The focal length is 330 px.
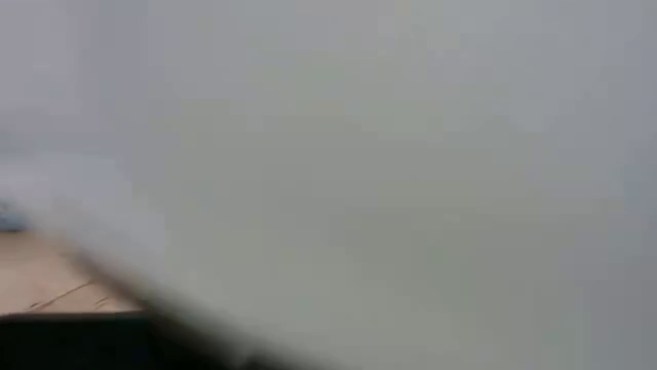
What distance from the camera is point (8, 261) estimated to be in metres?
0.274

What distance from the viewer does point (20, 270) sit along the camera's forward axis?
27.4cm

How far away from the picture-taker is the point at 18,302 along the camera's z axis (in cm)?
25.3

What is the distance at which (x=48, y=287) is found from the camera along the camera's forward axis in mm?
278

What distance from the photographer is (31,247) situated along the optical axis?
296 millimetres

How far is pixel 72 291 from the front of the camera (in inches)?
11.34
